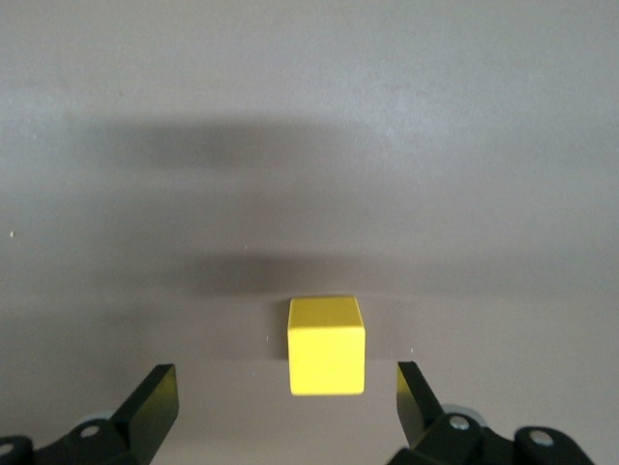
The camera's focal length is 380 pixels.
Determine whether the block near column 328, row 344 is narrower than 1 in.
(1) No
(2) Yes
1
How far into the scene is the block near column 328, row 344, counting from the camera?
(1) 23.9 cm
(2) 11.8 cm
1
